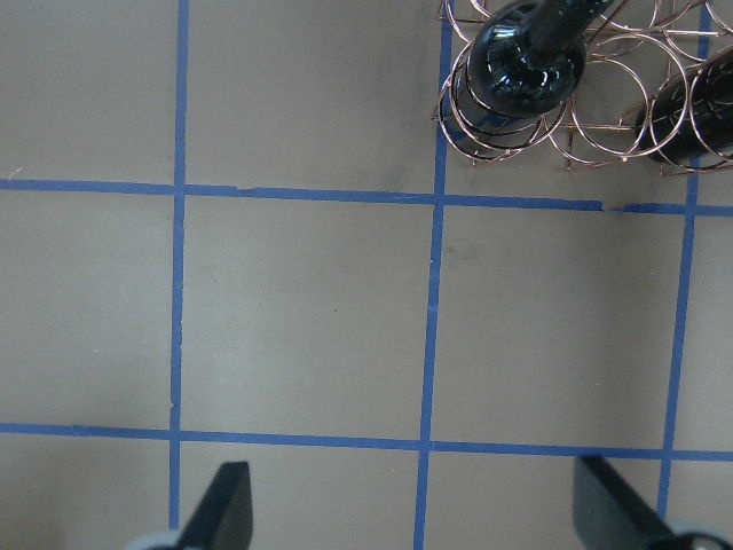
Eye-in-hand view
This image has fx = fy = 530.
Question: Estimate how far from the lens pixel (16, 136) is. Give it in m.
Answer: 0.493 metres

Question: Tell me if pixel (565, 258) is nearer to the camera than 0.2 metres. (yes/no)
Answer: no

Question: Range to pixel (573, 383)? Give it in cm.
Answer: 51.2 centimetres

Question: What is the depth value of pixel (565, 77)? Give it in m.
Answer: 0.320 metres

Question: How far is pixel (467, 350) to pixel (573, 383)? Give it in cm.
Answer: 10.8 centimetres

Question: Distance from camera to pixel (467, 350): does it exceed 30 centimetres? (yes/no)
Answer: yes

